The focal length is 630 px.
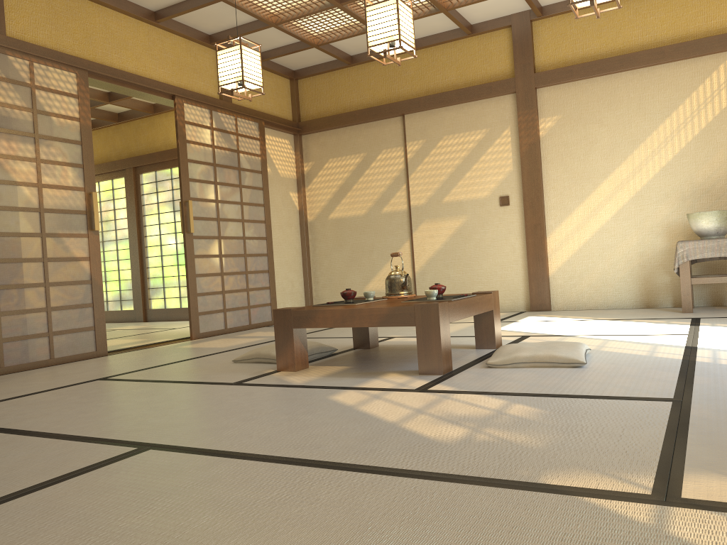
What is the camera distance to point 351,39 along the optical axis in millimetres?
6702

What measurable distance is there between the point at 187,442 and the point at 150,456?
16 cm

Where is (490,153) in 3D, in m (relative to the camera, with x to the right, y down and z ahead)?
(1.33, -1.24, 6.55)

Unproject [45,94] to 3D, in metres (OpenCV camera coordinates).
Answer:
(-2.35, -1.32, 4.65)

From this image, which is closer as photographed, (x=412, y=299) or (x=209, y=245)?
(x=412, y=299)

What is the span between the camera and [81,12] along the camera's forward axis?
5086 millimetres

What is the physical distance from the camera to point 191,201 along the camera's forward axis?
5.83 meters

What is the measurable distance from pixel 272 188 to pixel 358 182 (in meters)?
1.00

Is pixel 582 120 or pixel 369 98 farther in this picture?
pixel 369 98

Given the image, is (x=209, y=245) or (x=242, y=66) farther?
(x=209, y=245)

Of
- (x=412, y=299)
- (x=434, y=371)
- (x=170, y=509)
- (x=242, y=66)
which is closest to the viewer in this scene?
(x=170, y=509)

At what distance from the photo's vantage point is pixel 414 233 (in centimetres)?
700

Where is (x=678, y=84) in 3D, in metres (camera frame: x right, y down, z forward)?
(2.85, -1.70, 5.69)

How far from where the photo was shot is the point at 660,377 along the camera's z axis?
266cm

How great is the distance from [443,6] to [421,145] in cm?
154

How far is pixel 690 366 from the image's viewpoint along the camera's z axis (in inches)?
112

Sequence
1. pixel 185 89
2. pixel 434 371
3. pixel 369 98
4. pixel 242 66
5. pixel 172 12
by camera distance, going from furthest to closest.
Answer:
pixel 369 98 > pixel 185 89 > pixel 172 12 > pixel 242 66 > pixel 434 371

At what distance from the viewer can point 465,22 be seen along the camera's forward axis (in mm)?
6343

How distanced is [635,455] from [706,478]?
216 mm

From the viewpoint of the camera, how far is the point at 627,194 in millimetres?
5930

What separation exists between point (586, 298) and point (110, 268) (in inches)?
268

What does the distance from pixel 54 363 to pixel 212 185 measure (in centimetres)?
233

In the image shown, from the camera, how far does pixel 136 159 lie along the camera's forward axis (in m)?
8.94
